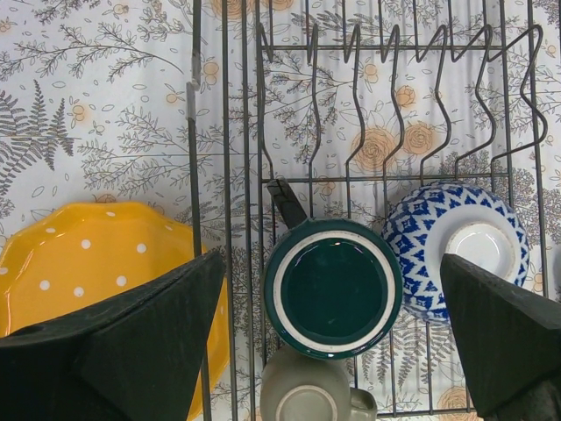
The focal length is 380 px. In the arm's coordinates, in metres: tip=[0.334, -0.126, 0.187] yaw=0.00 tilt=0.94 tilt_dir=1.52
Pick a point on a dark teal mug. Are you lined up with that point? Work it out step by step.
Dark teal mug: at (333, 288)
Where the gripper would land if it went straight down: (321, 255)
Offset right in the image: about 0.007 m
Offset up in the image: about -0.018 m
Image right, in the arm's axes = (cos(yaw), sin(yaw)) = (cos(0.00), sin(0.00)) = (1.000, 0.000)
Image up, in the arm's axes = (-sin(yaw), cos(yaw)) = (0.000, 1.000)
Move = offset right * image right + offset up * image up = 0.007 * (1.000, 0.000) + (-0.018) * (0.000, 1.000) = (0.007, -0.018) m
Goal = tip + move = (0.334, -0.126) + (0.007, -0.018) = (0.341, -0.144) m
Length of the move = sqrt(0.007^2 + (-0.018)^2) = 0.019 m
Lined up (within 0.02 m)? 0.019 < 0.02, so yes
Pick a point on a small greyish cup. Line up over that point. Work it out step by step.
Small greyish cup: at (307, 395)
Where the gripper would land if it went straight down: (321, 255)
Offset right in the image: about -0.007 m
Offset up in the image: about -0.091 m
Image right, in the arm's axes = (cos(yaw), sin(yaw)) = (cos(0.00), sin(0.00)) = (1.000, 0.000)
Image up, in the arm's axes = (-sin(yaw), cos(yaw)) = (0.000, 1.000)
Move = offset right * image right + offset up * image up = -0.007 * (1.000, 0.000) + (-0.091) * (0.000, 1.000) = (-0.007, -0.091) m
Goal = tip + move = (0.334, -0.126) + (-0.007, -0.091) = (0.327, -0.217) m
Length of the move = sqrt((-0.007)^2 + (-0.091)^2) = 0.091 m
Lined up before moving (within 0.02 m)? 0.091 >= 0.02, so no
